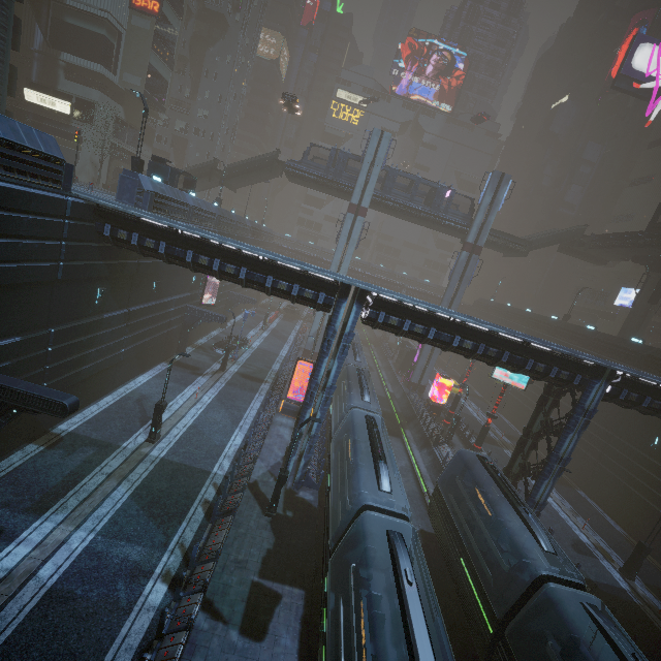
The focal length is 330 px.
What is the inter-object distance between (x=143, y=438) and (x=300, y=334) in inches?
1334

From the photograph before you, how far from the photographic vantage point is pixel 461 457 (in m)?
19.7

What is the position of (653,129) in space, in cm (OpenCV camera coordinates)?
(5240, -3261, 5366)

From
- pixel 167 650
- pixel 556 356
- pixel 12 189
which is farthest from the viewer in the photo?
pixel 556 356

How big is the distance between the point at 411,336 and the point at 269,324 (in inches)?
1455

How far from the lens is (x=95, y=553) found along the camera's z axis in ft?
40.6

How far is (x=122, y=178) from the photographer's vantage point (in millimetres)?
19922

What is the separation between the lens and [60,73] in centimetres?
3703

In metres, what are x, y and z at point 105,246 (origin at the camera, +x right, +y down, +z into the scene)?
(-11.59, -4.34, 17.05)

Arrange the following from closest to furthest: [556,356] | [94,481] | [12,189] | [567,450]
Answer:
[12,189], [94,481], [556,356], [567,450]

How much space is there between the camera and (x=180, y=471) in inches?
688

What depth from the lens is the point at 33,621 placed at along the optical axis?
10.0m

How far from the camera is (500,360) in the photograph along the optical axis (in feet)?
55.5

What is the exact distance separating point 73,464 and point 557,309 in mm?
77902

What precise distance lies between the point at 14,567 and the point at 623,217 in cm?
7787

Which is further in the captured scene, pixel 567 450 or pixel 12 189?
pixel 567 450

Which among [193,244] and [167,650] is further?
[193,244]

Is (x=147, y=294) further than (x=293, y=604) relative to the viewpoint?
Yes

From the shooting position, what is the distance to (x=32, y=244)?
42.4 ft

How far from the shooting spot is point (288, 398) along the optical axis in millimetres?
26453

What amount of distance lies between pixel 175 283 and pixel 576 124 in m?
91.9

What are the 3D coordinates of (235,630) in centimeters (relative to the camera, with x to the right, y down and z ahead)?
(-326, 1036, 1141)

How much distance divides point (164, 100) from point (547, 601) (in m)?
60.8
